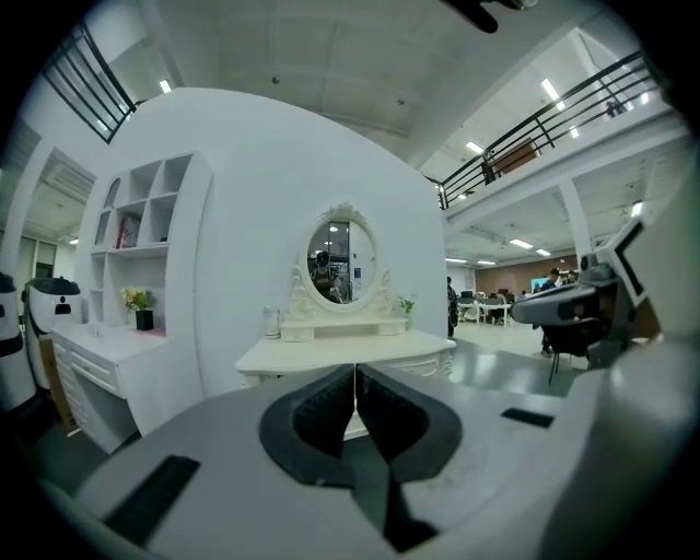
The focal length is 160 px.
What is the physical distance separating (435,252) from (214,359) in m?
1.81

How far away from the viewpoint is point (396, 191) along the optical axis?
4.055ft

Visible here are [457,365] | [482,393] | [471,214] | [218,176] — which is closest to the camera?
[482,393]

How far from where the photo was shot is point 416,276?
1192 mm

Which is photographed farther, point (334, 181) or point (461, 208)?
point (461, 208)

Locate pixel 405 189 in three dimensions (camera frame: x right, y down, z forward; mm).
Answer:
(449, -782, 1267)

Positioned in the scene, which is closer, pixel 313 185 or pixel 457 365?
pixel 313 185

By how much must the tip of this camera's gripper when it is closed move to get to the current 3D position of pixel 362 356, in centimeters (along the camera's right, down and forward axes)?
(3.2, 25.8, 53.1)

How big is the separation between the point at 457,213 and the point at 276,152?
11.916 ft

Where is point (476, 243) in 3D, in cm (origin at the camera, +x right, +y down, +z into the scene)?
(368.9, -112.1, 417.1)

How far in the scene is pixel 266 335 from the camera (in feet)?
2.74

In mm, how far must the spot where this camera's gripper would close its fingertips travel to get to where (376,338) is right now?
838

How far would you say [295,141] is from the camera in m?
1.06

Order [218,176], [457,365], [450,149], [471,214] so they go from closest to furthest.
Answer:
[218,176]
[457,365]
[471,214]
[450,149]

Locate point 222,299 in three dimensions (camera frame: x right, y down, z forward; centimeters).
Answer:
(-80.6, 11.4, 86.0)

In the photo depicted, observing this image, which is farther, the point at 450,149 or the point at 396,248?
the point at 450,149

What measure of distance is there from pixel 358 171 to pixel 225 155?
1.08 meters

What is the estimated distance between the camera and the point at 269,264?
0.95m

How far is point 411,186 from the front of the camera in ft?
4.25

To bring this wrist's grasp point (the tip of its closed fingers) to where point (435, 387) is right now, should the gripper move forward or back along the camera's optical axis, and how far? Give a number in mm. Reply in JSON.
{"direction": "back", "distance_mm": 44}

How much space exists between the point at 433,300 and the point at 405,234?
1.850 feet

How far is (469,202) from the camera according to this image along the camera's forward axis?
278.1cm

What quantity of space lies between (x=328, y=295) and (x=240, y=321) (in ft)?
1.89

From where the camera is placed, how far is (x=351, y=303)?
1031mm

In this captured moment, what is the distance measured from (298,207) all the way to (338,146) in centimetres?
69.7

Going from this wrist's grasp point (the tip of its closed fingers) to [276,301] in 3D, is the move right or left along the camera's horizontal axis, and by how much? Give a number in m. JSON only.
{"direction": "left", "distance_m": 0.471}

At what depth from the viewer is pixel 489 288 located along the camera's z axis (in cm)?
557.1
